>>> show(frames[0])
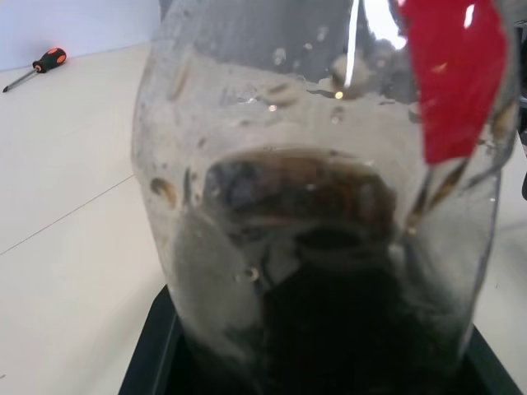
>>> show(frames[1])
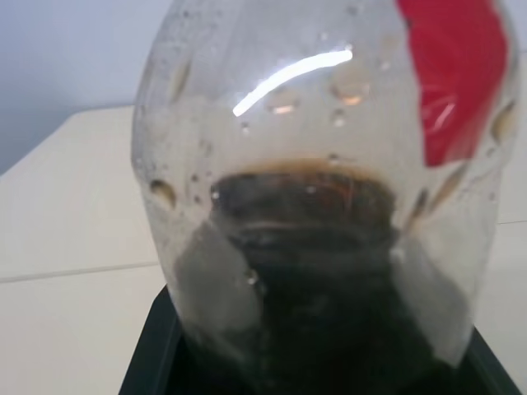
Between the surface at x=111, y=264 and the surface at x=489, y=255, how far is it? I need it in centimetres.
Roughly 25.5 centimeters.
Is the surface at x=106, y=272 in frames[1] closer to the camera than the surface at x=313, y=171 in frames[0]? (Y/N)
N.
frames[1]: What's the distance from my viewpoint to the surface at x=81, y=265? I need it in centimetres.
Roughly 23.3 centimeters.
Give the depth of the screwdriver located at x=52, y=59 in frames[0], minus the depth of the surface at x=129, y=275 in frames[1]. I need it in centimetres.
34.2 centimeters.
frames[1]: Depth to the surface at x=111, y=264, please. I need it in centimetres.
Roughly 22.9 centimeters.
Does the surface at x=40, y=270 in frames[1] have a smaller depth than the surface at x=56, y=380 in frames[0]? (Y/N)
N.
